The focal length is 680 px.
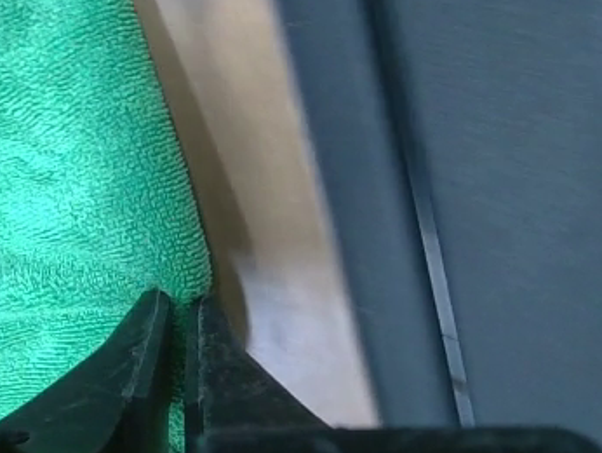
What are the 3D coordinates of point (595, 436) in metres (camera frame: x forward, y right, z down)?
(0.181, 0.073, 0.053)

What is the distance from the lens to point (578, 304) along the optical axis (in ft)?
0.554

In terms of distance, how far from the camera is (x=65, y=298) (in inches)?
5.97

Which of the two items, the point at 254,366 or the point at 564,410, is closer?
the point at 254,366

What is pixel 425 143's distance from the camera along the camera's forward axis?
6.16 inches

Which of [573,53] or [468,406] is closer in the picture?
[573,53]

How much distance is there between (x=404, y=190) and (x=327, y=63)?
0.034 metres

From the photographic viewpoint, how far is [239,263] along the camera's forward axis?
0.551 feet

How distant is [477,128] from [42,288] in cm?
10.4

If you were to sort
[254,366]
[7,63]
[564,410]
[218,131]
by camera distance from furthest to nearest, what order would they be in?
[564,410] → [218,131] → [7,63] → [254,366]

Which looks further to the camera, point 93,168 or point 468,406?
point 468,406

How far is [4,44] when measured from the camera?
0.444ft

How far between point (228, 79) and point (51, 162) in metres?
0.044

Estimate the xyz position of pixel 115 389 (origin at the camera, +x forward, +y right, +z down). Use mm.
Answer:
(88, -25, 22)

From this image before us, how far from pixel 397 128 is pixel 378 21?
0.023 meters

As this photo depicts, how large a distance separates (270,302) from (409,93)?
60 millimetres

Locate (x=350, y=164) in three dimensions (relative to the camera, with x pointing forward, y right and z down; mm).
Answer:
(159, 11, -14)

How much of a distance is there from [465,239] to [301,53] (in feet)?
0.188

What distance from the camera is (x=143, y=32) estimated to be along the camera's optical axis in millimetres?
146

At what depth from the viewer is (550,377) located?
0.176m

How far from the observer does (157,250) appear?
146 millimetres

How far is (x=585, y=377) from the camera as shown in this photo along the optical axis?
17.5 cm

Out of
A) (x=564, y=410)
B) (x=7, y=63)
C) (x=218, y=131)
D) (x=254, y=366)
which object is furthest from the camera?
(x=564, y=410)
